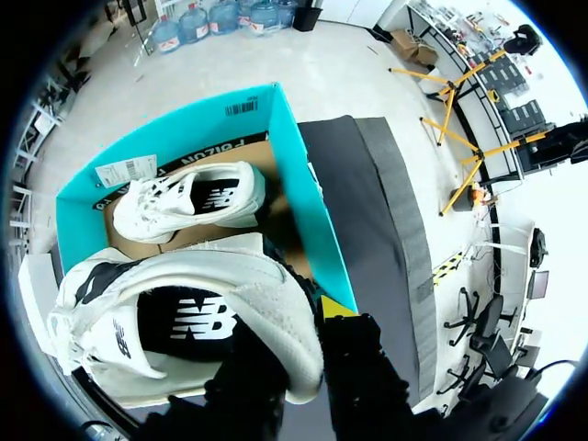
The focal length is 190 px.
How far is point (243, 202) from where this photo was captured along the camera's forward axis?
0.211m

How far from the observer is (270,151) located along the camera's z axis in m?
0.320

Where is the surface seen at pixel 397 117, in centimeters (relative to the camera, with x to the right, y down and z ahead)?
(78.2, -95.1, 135.9)

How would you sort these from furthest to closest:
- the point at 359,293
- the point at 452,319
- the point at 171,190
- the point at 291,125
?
the point at 452,319 → the point at 359,293 → the point at 171,190 → the point at 291,125

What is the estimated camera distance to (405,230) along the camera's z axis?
389 mm

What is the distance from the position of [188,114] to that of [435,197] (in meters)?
1.742

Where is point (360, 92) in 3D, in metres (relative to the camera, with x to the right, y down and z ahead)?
(0.442, -1.121, 1.291)

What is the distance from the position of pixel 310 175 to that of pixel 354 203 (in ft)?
0.655

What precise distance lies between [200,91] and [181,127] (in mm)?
1331

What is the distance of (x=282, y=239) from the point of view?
0.320 meters

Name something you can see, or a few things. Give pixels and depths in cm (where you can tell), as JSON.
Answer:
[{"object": "shoebox", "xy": [303, 183], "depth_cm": 21.3}, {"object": "paper tag", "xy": [124, 170]}]

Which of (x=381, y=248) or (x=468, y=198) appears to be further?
(x=468, y=198)

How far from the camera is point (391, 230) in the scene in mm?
379

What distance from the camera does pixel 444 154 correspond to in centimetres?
147.7

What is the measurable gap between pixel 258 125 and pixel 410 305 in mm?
484

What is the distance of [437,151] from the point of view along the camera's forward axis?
145.3 cm

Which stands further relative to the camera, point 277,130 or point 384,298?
point 384,298

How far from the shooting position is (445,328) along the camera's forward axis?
4.621 ft
